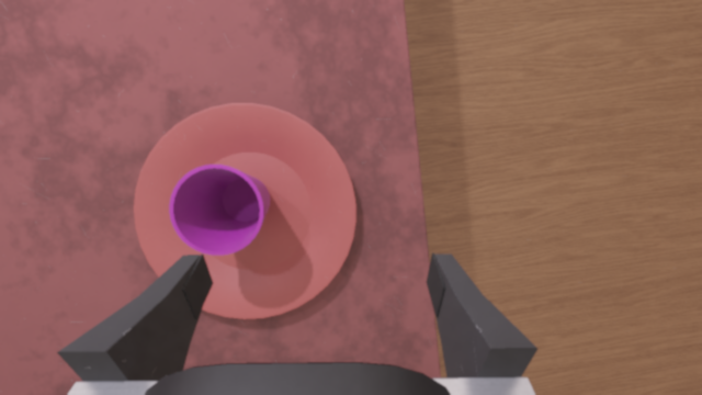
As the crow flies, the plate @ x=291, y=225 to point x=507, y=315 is 45.7 in.
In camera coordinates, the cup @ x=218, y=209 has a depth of 12.8 in.
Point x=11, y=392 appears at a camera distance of 13.8 in.
